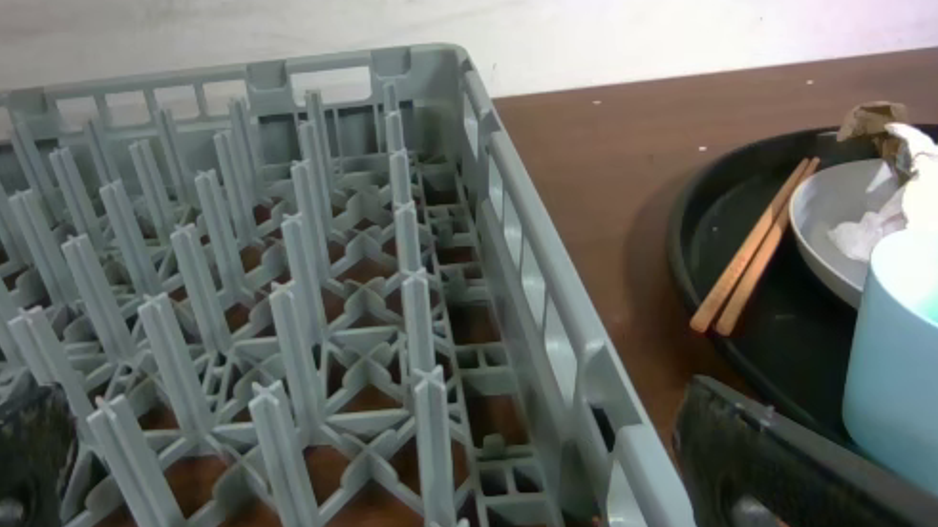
(1) Determine the axial distance between the fingertips and the blue cup. [metres] Digits only.
Solution: 0.096
(2) Along the gripper's pointing direction, how far is the fingertip plane from the black tray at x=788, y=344? [metres] Digits only.
Solution: 0.176
(3) Am I to the right of the blue cup, meaning I should slide left? Return a boolean.
Solution: False
